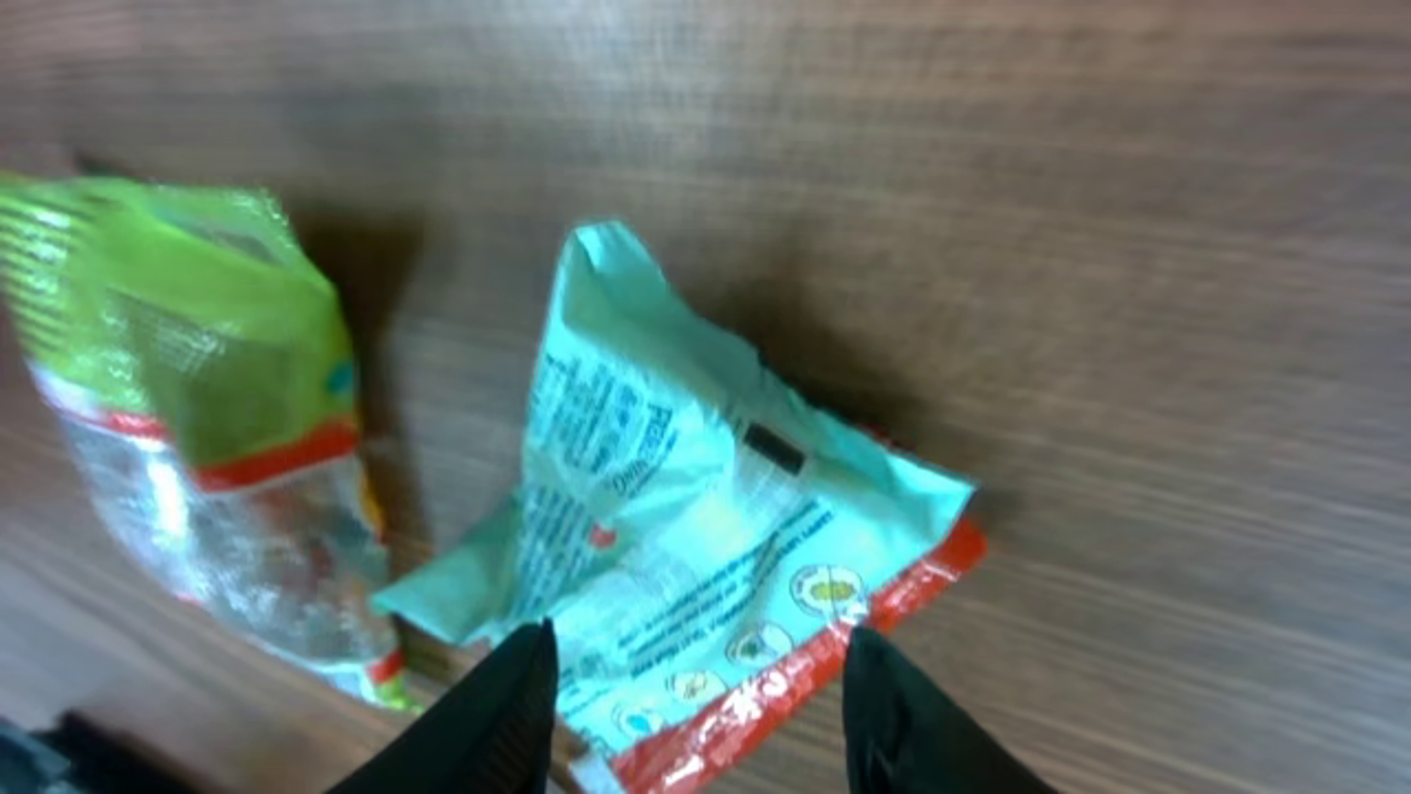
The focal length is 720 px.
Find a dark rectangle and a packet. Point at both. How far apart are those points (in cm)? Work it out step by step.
Dark rectangle: pixel (766, 442), depth ≈ 11.2 cm
Packet: pixel (713, 528), depth ≈ 11.5 cm
Gap across the image ≈ 1.6 cm
Depth gap = 11.5 − 11.2 = 0.3 cm
Straight-line distance = √(gap across the image² + depth gap²) = √(1.6² + 0.3²) = 1.6 cm
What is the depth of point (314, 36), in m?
0.161
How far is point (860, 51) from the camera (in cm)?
11.5
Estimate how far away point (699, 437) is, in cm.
10.9
